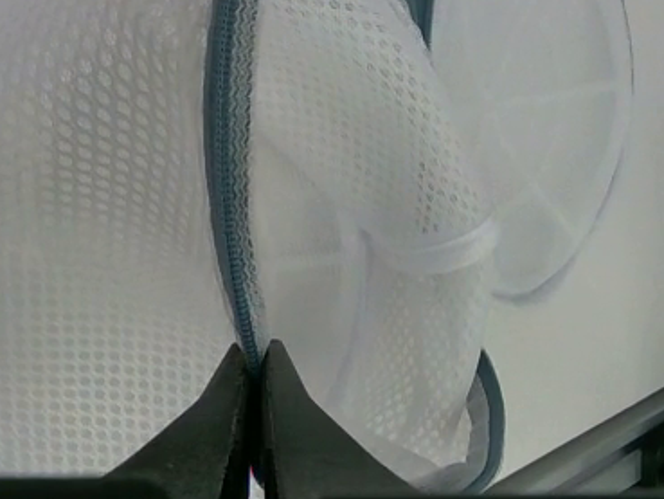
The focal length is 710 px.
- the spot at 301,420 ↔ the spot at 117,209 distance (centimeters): 7.2
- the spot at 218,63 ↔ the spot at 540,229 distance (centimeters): 24.4
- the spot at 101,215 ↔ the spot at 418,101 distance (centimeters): 7.8
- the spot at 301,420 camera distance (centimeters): 9.9
